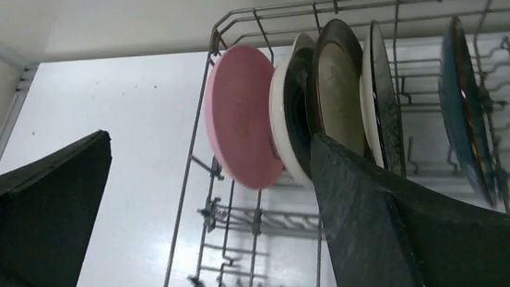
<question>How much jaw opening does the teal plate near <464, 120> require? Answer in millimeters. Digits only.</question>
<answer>37</answer>
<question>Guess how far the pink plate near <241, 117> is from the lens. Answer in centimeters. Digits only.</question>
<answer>50.4</answer>
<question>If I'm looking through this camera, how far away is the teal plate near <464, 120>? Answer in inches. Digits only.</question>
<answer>12.5</answer>
